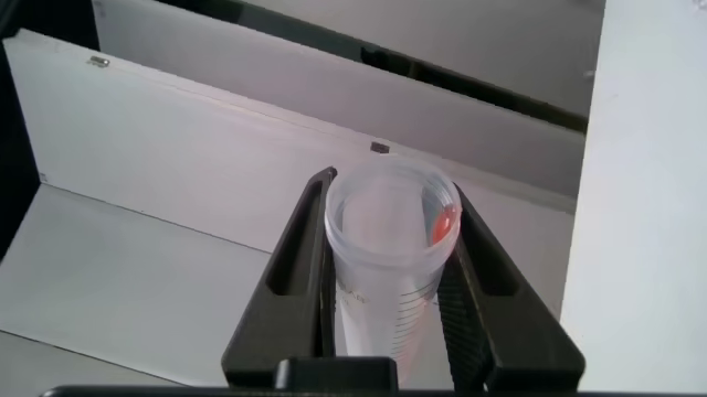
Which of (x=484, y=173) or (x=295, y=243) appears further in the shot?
(x=484, y=173)

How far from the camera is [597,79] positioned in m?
0.37

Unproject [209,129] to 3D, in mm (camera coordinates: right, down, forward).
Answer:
(-330, -163, 855)

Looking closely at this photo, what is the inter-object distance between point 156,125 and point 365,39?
0.84 metres

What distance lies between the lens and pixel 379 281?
0.09 meters

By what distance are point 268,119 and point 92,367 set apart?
0.82 meters

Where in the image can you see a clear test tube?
[389,257]

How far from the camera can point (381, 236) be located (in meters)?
0.11

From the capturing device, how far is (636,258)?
26.0cm

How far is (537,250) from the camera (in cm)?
87.6

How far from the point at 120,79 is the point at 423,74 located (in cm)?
106.3

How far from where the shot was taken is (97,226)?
1044 millimetres

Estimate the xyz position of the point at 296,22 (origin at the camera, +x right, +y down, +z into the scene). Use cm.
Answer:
(-18.9, -66.0, 134.2)

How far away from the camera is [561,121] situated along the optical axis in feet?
4.81

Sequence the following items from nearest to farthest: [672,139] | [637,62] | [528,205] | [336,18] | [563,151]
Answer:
[672,139] → [637,62] → [528,205] → [563,151] → [336,18]

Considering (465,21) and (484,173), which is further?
(465,21)

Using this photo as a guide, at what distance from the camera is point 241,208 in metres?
0.97

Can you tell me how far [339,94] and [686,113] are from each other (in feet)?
2.73
